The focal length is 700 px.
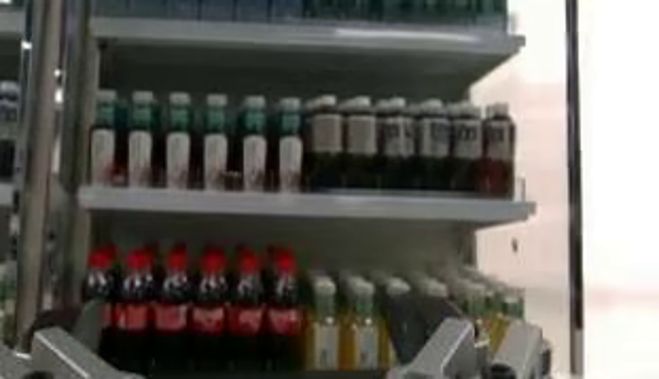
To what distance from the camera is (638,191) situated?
207.9cm

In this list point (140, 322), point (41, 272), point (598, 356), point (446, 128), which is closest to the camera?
point (41, 272)

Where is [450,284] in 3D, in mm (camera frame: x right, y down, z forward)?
(231, 187, 1452)

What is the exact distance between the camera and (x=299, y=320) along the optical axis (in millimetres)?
1328

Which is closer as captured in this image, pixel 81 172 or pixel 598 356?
pixel 81 172

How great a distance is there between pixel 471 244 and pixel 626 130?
652mm

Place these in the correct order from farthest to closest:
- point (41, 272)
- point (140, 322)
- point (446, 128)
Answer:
point (446, 128) → point (140, 322) → point (41, 272)

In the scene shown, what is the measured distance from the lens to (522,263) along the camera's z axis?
173.0 centimetres

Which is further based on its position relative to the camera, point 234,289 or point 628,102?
point 628,102

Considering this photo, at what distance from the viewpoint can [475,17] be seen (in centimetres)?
148.7

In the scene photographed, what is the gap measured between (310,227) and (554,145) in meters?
0.645

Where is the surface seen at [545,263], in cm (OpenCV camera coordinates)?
(49.6, 17.1, 174.5)

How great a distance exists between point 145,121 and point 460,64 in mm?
685

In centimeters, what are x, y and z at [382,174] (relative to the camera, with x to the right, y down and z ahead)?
(9.8, -3.1, 141.7)

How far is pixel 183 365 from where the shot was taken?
1.294 metres

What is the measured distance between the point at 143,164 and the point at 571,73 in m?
0.807

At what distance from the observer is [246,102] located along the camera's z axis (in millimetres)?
1363

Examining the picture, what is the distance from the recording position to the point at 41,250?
113.8 centimetres

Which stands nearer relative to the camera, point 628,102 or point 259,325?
point 259,325

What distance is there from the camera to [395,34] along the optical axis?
4.579 ft

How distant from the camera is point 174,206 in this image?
4.247ft

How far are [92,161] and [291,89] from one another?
544 mm

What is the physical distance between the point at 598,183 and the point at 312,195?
3.451ft
